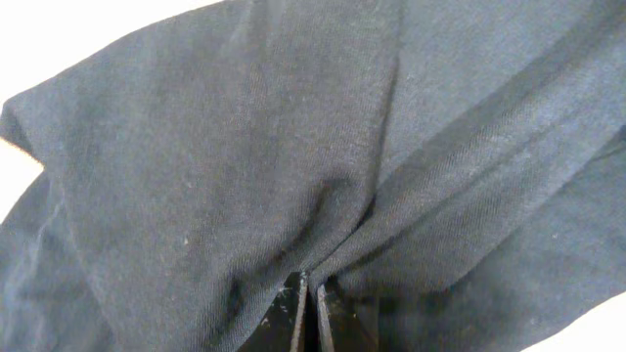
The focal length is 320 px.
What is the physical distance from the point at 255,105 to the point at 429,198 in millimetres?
70

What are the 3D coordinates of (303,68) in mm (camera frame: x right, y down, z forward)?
(-4, -39, 114)

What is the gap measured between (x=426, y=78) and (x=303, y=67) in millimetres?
44

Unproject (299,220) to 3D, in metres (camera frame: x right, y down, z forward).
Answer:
(-0.005, 0.015, 0.110)

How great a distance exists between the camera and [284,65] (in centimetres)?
11.6

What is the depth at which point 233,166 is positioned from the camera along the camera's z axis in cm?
11.9

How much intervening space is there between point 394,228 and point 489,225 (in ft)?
0.105

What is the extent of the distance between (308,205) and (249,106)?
4.3 centimetres

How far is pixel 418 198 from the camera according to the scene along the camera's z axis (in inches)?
4.15

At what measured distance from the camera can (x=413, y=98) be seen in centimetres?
11.3

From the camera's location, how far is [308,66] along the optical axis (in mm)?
114

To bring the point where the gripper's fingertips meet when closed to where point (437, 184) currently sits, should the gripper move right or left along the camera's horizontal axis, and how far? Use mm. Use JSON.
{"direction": "right", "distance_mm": 42}

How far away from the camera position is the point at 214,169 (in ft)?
0.395

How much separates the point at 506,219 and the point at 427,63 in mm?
60

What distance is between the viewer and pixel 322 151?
0.110 meters

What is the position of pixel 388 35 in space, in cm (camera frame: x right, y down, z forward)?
(2.6, -4.9, 11.1)

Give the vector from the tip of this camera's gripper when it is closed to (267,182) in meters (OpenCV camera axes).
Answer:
(-0.016, -0.032, 0.020)

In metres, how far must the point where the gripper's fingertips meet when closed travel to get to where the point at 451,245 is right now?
0.049

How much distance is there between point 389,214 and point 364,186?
1.3 centimetres

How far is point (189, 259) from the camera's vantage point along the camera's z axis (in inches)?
4.67

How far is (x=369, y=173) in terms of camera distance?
109 millimetres
